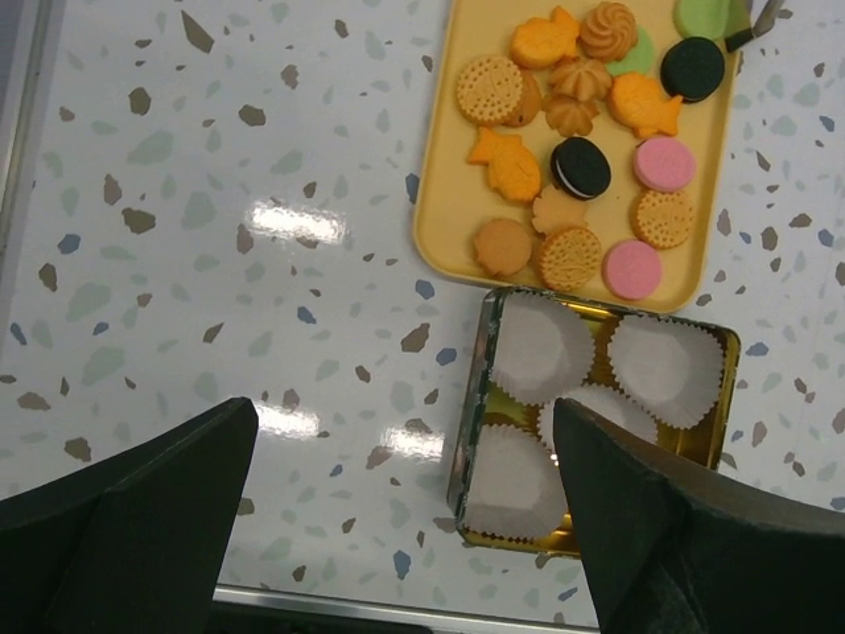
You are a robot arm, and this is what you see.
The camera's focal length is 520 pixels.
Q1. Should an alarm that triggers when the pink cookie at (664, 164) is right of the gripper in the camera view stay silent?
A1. no

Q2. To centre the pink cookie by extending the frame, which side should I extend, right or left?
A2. right

